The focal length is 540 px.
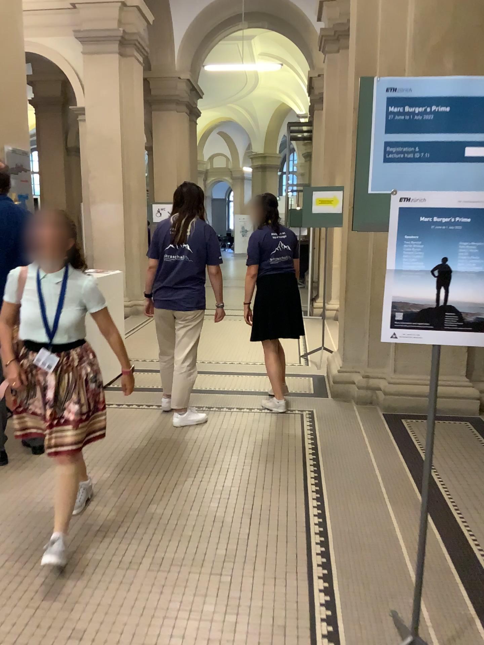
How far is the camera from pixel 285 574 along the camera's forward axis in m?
2.21

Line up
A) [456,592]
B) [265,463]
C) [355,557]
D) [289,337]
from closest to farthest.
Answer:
[456,592], [355,557], [265,463], [289,337]

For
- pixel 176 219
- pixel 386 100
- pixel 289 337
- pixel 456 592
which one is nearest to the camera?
pixel 386 100

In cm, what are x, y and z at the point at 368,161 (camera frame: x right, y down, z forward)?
(34, -42, 145)

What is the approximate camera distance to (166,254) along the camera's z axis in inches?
144

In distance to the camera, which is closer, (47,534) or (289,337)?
(47,534)

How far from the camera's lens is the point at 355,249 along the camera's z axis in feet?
14.6

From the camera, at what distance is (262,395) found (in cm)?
449

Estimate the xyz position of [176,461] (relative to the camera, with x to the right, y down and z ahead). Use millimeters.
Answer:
(-394, 890, 3281)

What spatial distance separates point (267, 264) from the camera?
4.08 metres

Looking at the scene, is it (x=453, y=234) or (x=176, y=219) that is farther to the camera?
(x=176, y=219)

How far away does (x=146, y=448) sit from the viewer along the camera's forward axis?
11.4 ft

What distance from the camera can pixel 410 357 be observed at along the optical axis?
13.9ft

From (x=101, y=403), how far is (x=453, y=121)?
73.1 inches

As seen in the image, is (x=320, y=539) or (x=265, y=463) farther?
(x=265, y=463)

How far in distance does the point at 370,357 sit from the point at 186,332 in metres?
1.61

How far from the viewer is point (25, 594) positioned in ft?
6.79

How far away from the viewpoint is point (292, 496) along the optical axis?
112 inches

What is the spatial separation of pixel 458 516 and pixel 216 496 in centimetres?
123

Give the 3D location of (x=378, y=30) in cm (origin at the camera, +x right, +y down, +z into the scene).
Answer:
(105, -218, 411)

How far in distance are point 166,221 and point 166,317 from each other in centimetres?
66

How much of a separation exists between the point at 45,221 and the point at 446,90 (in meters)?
1.59

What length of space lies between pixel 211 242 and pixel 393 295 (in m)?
2.37
